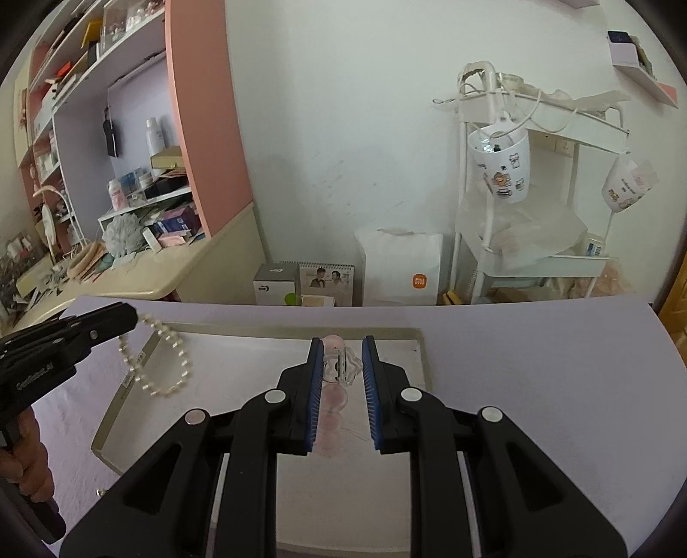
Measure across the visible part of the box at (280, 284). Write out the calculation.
Actual size ≈ 10.2 cm
Endpoints: (253, 284), (300, 284)
Apparent size = 300 - 253 = 47 px
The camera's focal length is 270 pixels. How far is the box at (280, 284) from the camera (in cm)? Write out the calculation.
Distance = focal length × actual size / apparent size = 270 × 10.2 / 47 = 58.6 cm
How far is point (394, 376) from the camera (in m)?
0.089
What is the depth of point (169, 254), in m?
0.505
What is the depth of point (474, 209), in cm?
51.3
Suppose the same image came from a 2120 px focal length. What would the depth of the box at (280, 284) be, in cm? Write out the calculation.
Distance = focal length × actual size / apparent size = 2120 × 10.2 / 47 = 460.1 cm
